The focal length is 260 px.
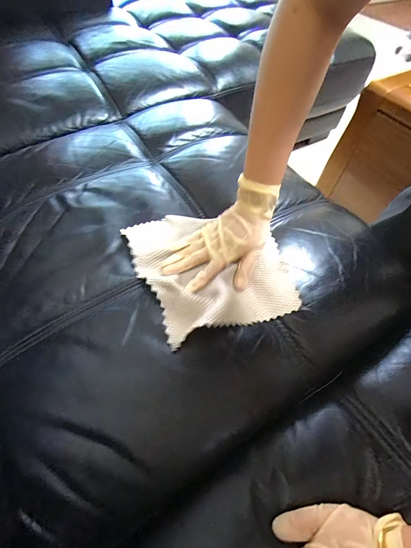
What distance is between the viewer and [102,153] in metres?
0.559

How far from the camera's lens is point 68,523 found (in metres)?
0.276

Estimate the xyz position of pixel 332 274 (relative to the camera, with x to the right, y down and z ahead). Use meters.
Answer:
(0.196, 0.001, 0.404)

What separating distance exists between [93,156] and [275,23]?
409 millimetres

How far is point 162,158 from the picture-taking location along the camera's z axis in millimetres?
568

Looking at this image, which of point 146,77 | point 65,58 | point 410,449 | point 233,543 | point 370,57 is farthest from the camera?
point 370,57

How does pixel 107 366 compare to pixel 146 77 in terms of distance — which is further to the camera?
pixel 146 77

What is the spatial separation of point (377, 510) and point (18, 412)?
421 mm

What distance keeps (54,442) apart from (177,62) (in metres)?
1.022

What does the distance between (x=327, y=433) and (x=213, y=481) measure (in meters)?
0.153

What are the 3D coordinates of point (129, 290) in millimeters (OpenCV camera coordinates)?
(-113, 25, 387)

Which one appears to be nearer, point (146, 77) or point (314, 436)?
point (314, 436)

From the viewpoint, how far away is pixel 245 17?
1141mm

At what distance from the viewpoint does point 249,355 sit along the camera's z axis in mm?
378

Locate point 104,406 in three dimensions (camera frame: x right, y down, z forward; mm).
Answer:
(-122, 160, 316)

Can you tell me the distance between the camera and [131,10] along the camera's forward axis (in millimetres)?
1046

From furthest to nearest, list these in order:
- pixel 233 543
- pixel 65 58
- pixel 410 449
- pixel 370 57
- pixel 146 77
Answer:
pixel 370 57, pixel 65 58, pixel 146 77, pixel 410 449, pixel 233 543

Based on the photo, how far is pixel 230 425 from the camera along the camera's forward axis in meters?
0.342

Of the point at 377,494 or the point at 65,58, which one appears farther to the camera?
the point at 65,58

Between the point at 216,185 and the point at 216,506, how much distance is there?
0.482 meters

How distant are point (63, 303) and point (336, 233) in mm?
443

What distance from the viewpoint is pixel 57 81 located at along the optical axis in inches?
29.12

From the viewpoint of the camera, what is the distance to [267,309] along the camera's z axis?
1.264ft
